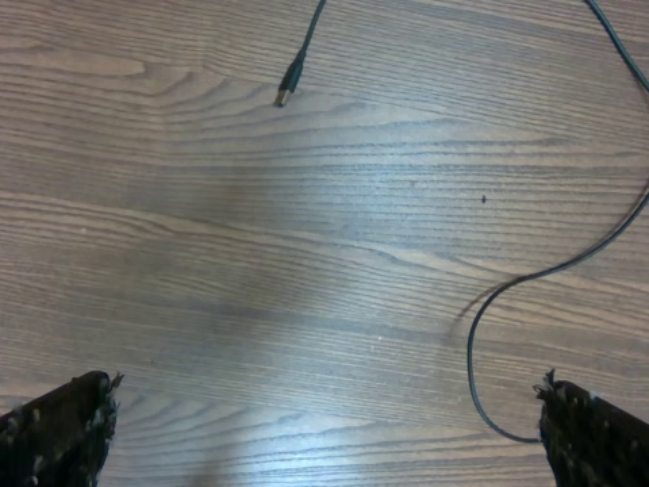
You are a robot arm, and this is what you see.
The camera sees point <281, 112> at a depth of 375 mm.
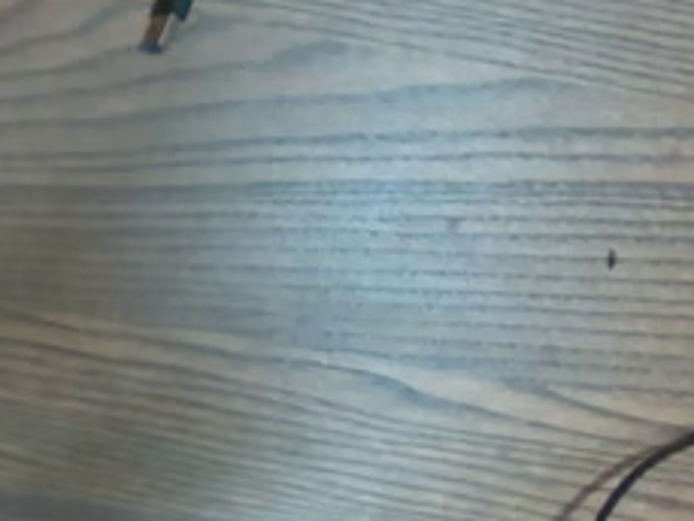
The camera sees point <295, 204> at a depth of 386 mm.
